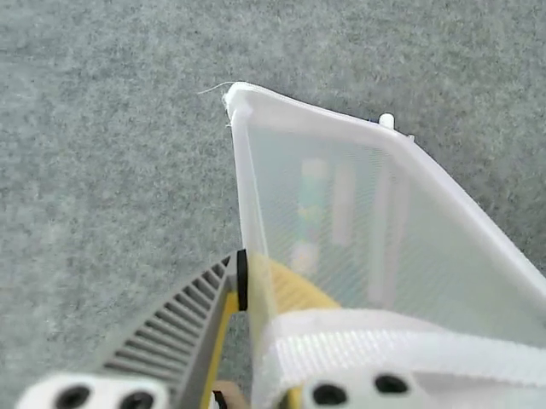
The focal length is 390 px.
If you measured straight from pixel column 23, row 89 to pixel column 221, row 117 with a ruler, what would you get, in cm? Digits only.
13
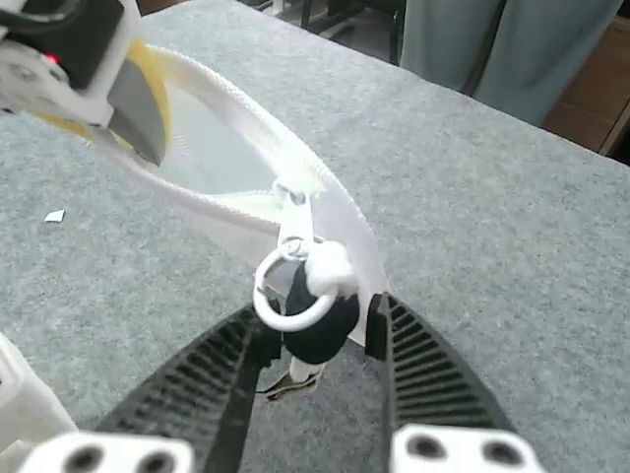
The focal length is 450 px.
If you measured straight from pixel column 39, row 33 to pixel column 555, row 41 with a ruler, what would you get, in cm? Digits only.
83
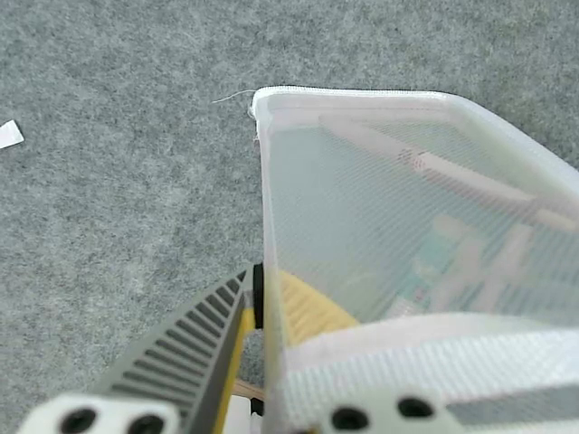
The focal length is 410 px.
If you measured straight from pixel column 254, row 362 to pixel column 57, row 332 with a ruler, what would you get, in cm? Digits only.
12
